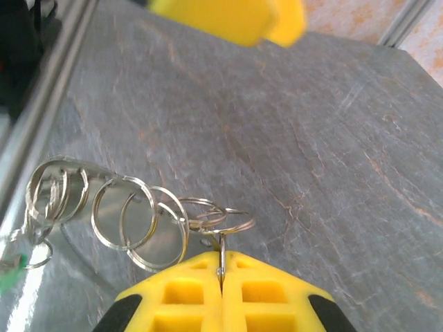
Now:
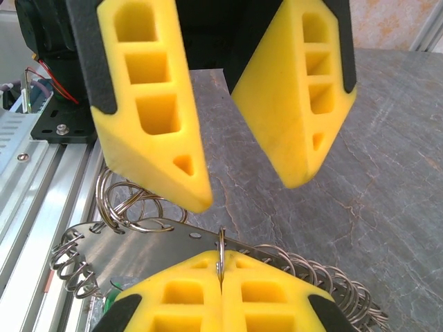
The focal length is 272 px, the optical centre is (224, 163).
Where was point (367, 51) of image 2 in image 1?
[336, 40]
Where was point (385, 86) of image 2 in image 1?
[347, 80]
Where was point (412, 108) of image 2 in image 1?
[368, 106]
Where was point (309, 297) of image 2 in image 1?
on the gripper
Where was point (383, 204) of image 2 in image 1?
[322, 205]
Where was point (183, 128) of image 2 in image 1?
moved
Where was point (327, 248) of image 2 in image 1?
[259, 249]
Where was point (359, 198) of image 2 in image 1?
[300, 198]
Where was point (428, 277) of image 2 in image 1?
[348, 280]
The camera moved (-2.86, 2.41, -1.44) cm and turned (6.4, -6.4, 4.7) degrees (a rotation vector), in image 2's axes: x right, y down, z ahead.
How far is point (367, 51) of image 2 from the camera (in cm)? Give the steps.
In image 1: (336, 40)
Lens distortion: small
Corrected for the turn = (336, 40) rotated by (-6.4, 6.4, -4.7) degrees = (358, 60)
Disparity in x = 358 − 367 = -9 px, too small to triangulate
Depth by eye ≈ 61.9 cm
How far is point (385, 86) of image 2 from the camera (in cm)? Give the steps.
In image 1: (347, 80)
Lens distortion: small
Corrected for the turn = (347, 80) rotated by (-6.4, 6.4, -4.7) degrees = (375, 97)
Disparity in y = 97 − 86 = 11 px
Pixels from centre = 97 − 163 = -66 px
Depth = (focal length × move down − pixels from centre × move ahead) / disparity = (272 × 2.41 − (-66) × (-1.44)) / 11 = (655.52 − 95.04) / 11 = 560.48 / 11 = 51.0 cm
